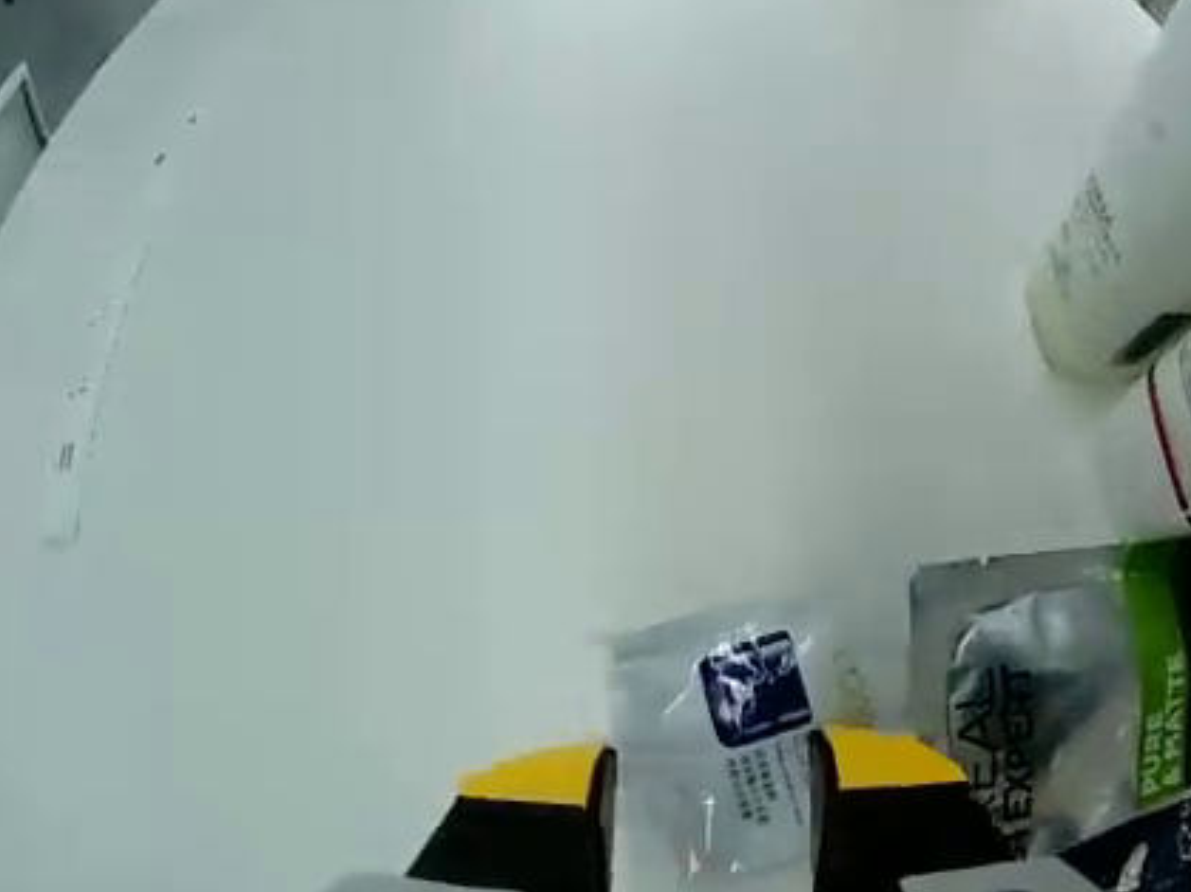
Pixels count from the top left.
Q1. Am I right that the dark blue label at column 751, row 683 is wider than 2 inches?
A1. no

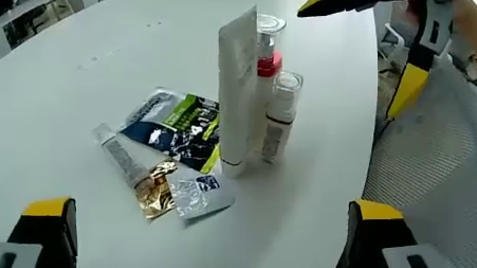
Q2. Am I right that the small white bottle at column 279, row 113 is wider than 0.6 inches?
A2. yes

